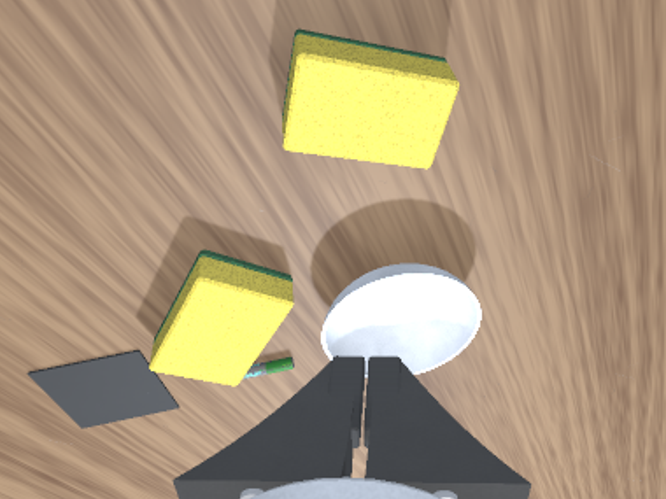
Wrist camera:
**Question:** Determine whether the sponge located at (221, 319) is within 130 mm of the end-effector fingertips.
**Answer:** no

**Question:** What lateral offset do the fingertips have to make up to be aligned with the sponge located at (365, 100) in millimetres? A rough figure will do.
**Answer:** left by 10

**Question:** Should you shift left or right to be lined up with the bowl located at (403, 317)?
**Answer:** right

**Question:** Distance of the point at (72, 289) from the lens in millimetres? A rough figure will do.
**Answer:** 386

